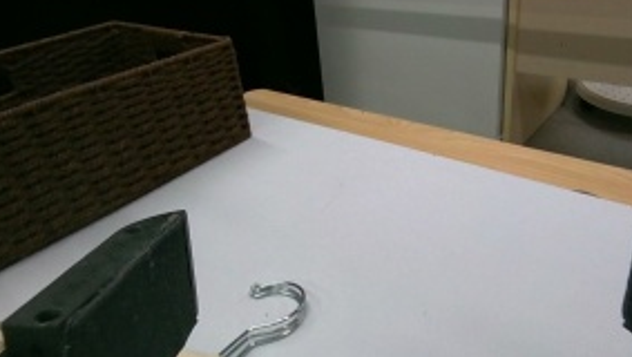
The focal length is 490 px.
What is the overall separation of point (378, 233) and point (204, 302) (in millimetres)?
148

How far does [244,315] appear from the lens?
0.348m

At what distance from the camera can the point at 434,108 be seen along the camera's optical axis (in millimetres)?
1690

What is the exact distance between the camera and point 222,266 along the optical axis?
399mm

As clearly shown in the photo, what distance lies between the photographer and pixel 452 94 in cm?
161.9

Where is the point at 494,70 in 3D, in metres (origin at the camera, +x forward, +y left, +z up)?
(1.488, -0.562, 0.340)

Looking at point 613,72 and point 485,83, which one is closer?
point 613,72

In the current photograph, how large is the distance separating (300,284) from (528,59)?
1.330 metres

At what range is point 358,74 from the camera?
180.3 cm

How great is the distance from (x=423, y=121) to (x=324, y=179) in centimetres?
132.8

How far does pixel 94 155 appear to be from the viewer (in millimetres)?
473

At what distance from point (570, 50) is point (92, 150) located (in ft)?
4.310

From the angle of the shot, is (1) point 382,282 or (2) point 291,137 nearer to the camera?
(1) point 382,282

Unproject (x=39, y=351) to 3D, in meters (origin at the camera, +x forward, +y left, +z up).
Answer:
(0.062, 0.033, -0.021)

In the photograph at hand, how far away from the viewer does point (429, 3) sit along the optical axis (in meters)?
1.507

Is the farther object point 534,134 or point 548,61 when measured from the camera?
point 534,134

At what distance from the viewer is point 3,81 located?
65.5 cm

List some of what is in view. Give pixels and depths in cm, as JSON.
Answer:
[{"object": "hook", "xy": [291, 324], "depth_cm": 33.0}, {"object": "wicker basket", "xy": [50, 143], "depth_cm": 44.4}]
